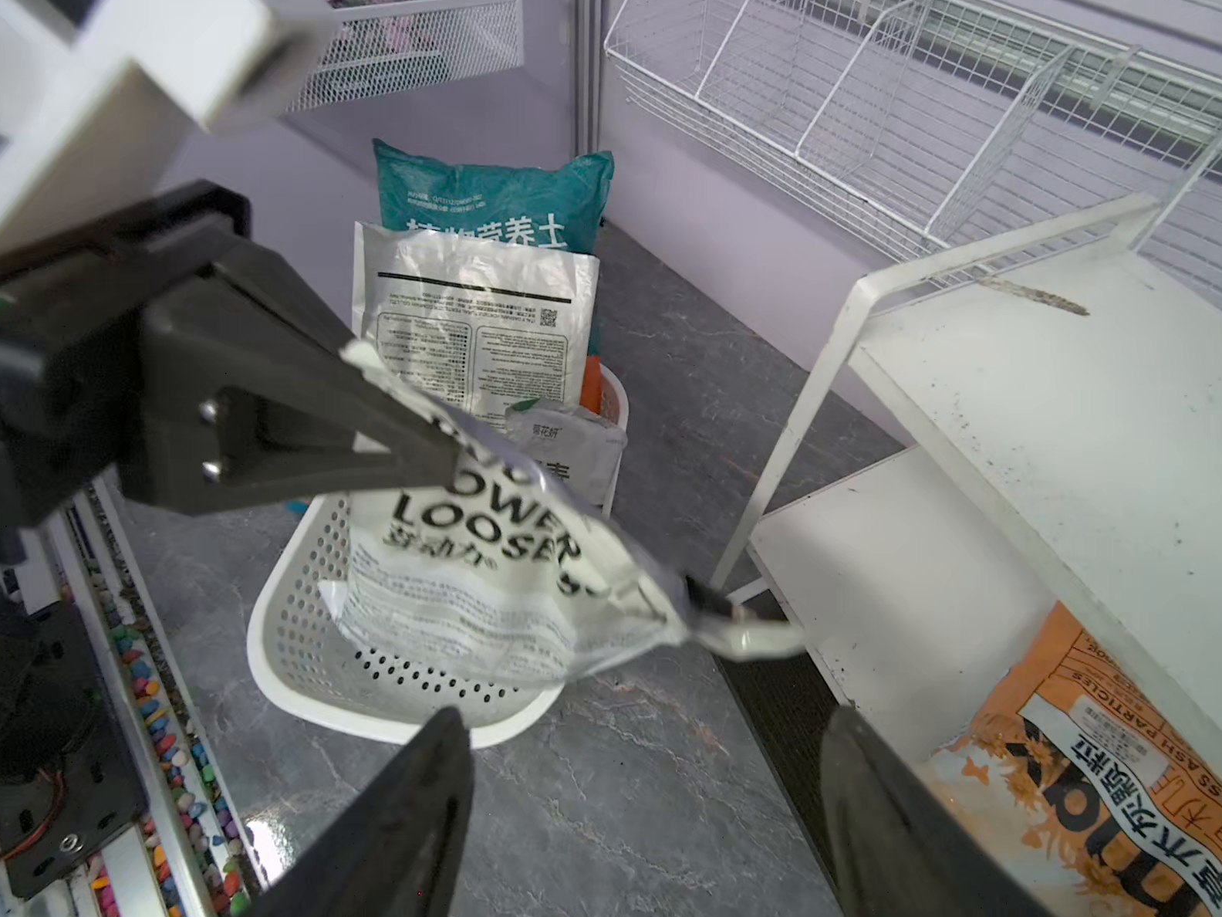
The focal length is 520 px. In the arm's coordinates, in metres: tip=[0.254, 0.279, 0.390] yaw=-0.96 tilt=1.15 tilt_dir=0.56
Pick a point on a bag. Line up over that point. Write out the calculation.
Bag: pixel (470, 311)
Where the gripper would land: (586, 856)
Offset right in the picture ≈ -0.125 m
Offset up in the picture ≈ 0.322 m
Picture right, in the arm's axes = (cos(yaw), sin(yaw)) = (cos(-0.96), sin(-0.96)) = (0.574, -0.819)
Picture up, in the arm's axes = (-sin(yaw), cos(yaw)) = (0.819, 0.574)
Move = offset right × picture right + offset up × picture up = -0.125 × (0.574, -0.819) + 0.322 × (0.819, 0.574) = (0.192, 0.287) m
New position = tip + move = (0.254, 0.279) + (0.192, 0.287) = (0.446, 0.566) m
Distance to move = √(0.192² + 0.287²) = 0.345 m
Already lined up (within 0.02 m)? 0.345 ≥ 0.02, so no
